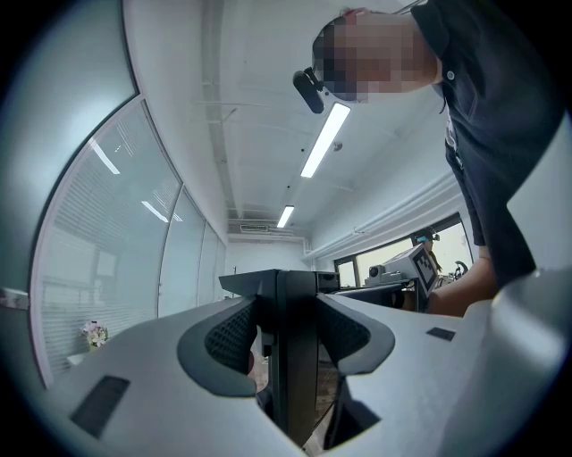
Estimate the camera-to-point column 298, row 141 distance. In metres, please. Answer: About 2.05 metres.
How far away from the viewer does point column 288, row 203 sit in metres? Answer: About 3.49 metres.
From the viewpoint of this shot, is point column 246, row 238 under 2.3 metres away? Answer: No.
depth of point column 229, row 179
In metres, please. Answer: About 2.91 metres.
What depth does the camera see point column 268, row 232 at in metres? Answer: About 4.49 metres.
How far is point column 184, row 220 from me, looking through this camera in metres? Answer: About 1.52 metres.
